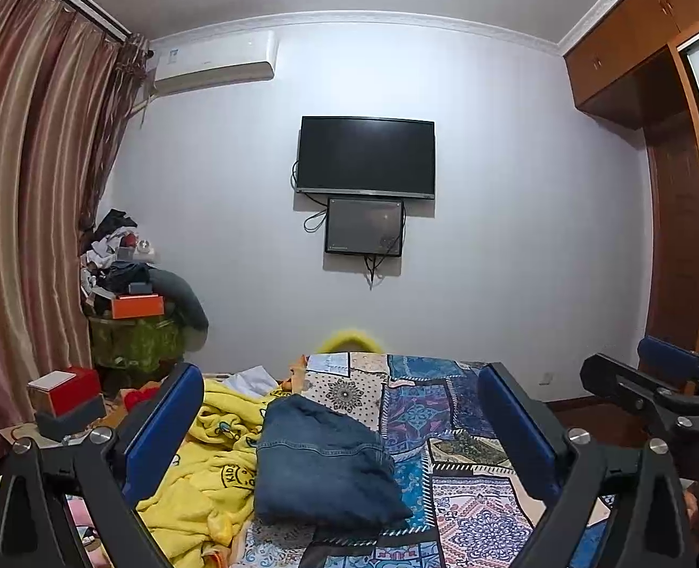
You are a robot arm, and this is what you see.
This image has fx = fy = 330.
How far is the yellow blanket from where the picture was taken? [m] Digits only.
Answer:
0.51
